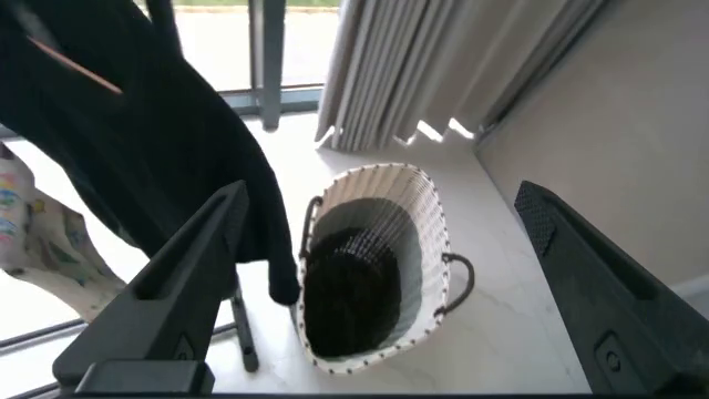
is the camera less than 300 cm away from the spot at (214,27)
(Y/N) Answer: Y.
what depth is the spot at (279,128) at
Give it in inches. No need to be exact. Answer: 56
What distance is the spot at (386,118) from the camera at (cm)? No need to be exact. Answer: 133
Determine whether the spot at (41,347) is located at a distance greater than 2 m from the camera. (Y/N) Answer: N.
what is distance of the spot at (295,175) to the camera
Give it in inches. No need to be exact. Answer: 53
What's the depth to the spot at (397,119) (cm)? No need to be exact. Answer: 135
